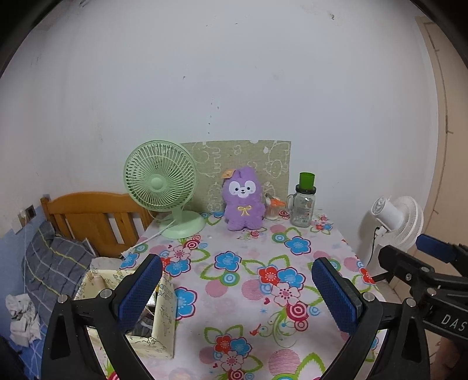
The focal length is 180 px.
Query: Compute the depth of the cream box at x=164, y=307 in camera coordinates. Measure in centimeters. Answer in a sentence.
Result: Measured from the camera, the cream box at x=164, y=307 is 25.0 centimeters away.
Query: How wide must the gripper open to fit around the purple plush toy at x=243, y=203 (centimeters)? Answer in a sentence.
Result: The estimated width of the purple plush toy at x=243, y=203 is 13.2 centimeters.
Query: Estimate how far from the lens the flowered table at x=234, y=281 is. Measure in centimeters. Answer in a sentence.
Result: The distance between the lens and the flowered table at x=234, y=281 is 40.7 centimeters.
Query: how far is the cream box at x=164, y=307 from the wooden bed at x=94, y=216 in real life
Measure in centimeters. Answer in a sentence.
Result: The wooden bed at x=94, y=216 and the cream box at x=164, y=307 sit about 77.2 centimeters from each other.
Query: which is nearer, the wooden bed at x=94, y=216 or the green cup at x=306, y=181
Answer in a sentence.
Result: In the depth comparison of the wooden bed at x=94, y=216 and the green cup at x=306, y=181, the closer one is the green cup.
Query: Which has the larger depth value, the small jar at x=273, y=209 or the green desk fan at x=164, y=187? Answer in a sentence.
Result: Between the small jar at x=273, y=209 and the green desk fan at x=164, y=187, the greater distance from the camera belongs to the small jar.
